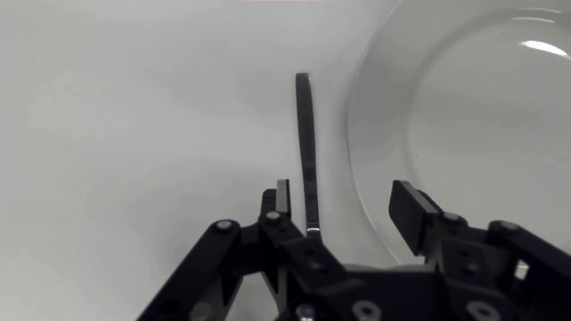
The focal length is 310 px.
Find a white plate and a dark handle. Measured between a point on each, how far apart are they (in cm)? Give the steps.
White plate: at (383, 111), depth: about 20.6 cm
Dark handle: at (307, 138), depth: about 22.2 cm
Offset across the image: about 5.3 cm
Depth offset = 22.2 - 20.6 = 1.6 cm
Straight-line distance = sqrt(offset across the image^2 + depth offset^2) = sqrt(5.3^2 + 1.6^2) = 5.5 cm
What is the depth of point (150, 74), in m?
0.23
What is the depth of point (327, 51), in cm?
22.6
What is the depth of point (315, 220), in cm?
21.8
